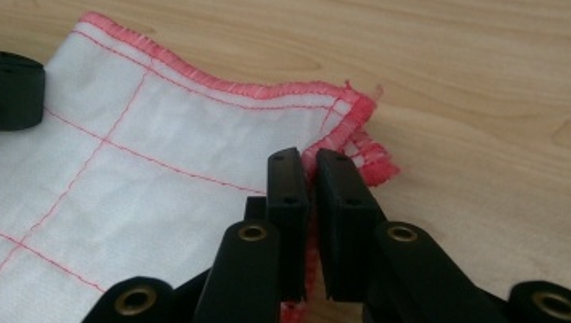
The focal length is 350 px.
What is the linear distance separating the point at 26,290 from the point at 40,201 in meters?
0.03

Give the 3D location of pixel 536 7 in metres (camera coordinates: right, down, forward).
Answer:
(0.123, -0.076, 0.176)

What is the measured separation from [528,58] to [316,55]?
9.5 centimetres

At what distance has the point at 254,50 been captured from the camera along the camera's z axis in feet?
0.59

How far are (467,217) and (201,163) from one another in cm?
9.9

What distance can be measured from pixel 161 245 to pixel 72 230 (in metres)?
0.03

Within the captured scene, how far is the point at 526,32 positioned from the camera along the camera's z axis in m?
0.17

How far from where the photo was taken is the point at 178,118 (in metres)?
0.14

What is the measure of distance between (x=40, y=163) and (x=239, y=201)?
0.261 feet

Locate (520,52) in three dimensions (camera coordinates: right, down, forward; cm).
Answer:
(10.7, -5.0, 16.3)

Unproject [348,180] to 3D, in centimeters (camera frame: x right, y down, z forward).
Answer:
(1.5, 0.5, 8.3)

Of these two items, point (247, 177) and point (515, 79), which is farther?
point (515, 79)

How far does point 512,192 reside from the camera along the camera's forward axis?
130 millimetres

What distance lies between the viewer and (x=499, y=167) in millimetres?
135

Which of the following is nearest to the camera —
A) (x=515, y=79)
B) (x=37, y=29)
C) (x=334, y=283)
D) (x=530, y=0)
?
(x=334, y=283)

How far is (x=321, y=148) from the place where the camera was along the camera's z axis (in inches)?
3.99

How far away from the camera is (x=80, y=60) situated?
0.13 metres

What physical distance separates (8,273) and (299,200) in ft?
0.32

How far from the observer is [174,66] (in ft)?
0.48

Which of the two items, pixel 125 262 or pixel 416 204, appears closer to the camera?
pixel 125 262

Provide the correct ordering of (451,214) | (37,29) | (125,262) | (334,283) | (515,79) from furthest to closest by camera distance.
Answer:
(37,29), (515,79), (451,214), (125,262), (334,283)

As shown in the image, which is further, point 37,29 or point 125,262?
point 37,29

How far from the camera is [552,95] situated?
0.15 metres
